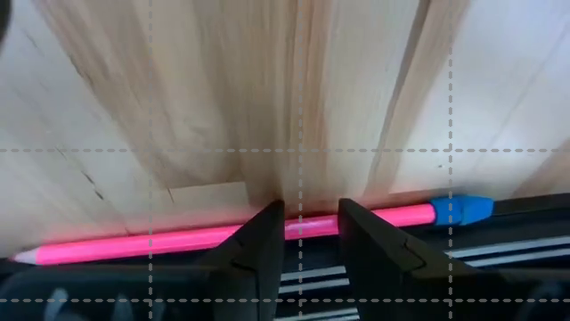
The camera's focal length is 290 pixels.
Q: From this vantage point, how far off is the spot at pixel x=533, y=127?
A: 97 mm, roughly.
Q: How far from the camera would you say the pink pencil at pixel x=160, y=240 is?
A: It's roughly 108 mm from the lens.
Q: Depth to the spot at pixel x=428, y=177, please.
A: 110 mm, roughly.
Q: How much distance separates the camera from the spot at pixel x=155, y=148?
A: The depth is 82 mm.
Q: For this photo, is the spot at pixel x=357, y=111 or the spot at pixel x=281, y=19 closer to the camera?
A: The spot at pixel x=281, y=19 is closest.
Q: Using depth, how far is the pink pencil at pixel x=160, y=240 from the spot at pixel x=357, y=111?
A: The distance is about 85 mm.
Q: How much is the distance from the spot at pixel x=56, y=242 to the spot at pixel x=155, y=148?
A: Around 67 mm, point to point.
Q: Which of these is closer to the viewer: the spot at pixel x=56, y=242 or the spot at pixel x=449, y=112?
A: The spot at pixel x=449, y=112 is in front.
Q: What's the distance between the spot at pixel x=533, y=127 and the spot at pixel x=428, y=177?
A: Just about 37 mm.
